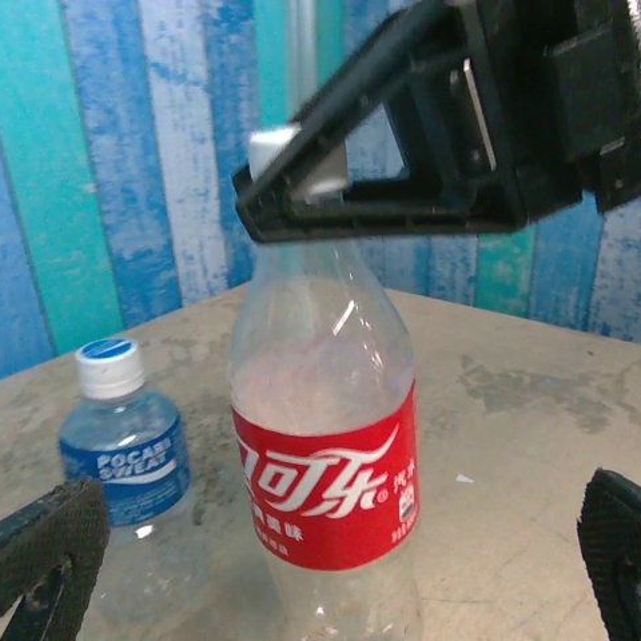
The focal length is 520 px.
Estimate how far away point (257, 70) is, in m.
0.783
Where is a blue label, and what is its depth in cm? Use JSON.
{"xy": [144, 477], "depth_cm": 26.2}
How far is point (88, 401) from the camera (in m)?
0.260
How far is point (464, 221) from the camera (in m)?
0.149
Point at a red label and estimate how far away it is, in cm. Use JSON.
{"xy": [334, 497], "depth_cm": 18.1}
